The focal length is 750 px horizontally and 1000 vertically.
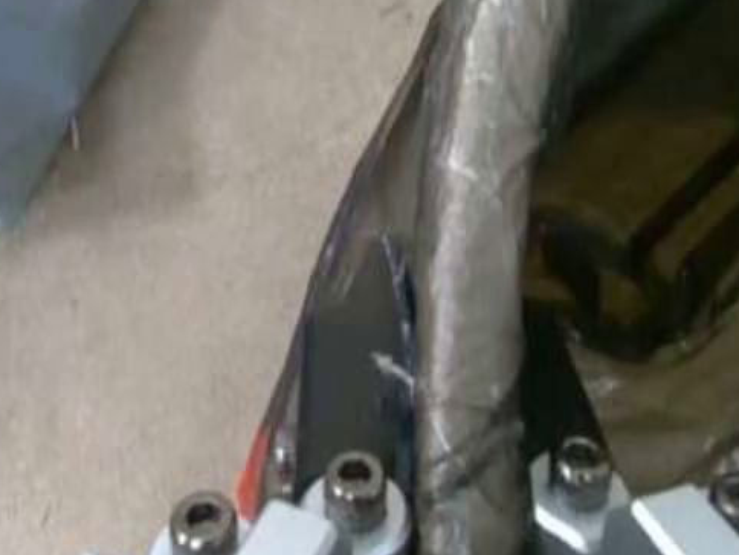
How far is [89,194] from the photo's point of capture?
586 millimetres

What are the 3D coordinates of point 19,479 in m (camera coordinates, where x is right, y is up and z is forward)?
(-0.237, -0.103, 0.488)

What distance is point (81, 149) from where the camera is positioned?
0.61m

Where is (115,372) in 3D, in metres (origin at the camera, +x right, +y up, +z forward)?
(-0.181, -0.051, 0.521)

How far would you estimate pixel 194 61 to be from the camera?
2.105ft

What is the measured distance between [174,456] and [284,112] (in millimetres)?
233

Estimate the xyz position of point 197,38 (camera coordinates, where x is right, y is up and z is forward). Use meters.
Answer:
(-0.151, 0.157, 0.652)

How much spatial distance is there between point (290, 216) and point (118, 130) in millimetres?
165

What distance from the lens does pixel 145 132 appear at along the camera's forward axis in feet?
2.00

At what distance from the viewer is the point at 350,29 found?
0.65 meters

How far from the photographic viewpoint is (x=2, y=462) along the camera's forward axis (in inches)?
19.44

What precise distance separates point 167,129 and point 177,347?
0.516 feet

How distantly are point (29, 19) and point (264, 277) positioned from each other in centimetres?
20.9

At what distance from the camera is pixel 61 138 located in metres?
0.61

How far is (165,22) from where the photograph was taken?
0.66 m

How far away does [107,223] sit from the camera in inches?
22.59
